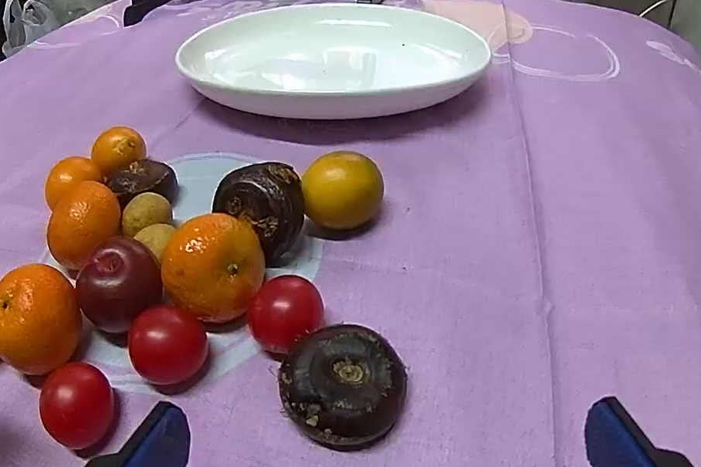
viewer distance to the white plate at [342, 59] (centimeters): 38.4
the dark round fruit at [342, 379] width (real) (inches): 1.6
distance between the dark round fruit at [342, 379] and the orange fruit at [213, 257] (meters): 0.067
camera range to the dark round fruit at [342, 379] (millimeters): 150
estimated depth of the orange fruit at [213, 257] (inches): 6.7
